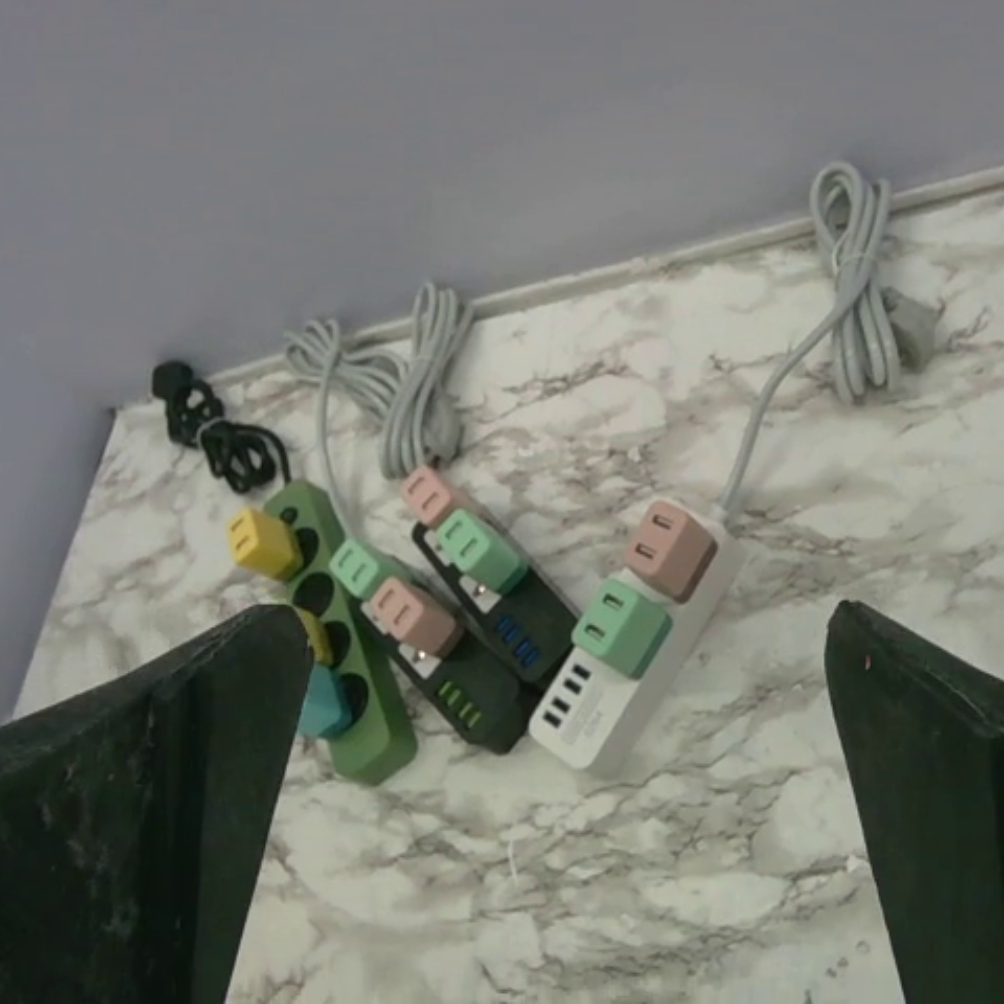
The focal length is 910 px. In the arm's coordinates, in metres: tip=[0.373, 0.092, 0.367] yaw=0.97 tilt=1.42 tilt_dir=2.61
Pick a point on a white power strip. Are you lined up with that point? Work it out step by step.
White power strip: pixel (597, 705)
Spot straight below the gripper: (920, 884)
Error right in the image ≈ -0.151 m
Error up in the image ≈ 0.100 m
Image right, in the arm's axes = (cos(yaw), sin(yaw)) = (cos(0.97), sin(0.97)) = (0.565, 0.825)
Image up, in the arm's axes = (-sin(yaw), cos(yaw)) = (-0.825, 0.565)
Move = error right * image right + error up * image up = -0.151 * (0.565, 0.825) + 0.100 * (-0.825, 0.565) = (-0.168, -0.068) m
Target = tip + move = (0.373, 0.092) + (-0.168, -0.068) = (0.205, 0.024) m
Distance to move = sqrt((-0.168)^2 + (-0.068)^2) = 0.181 m
Lined up (within 0.02 m)? 0.181 >= 0.02, so no
